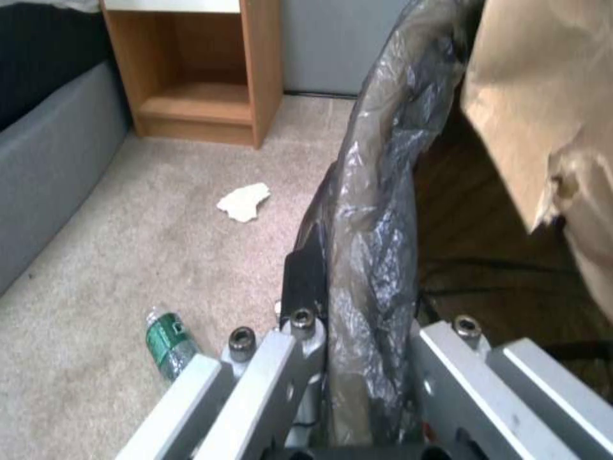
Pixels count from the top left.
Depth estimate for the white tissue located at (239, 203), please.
75.5 centimetres

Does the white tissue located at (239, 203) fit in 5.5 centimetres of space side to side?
No

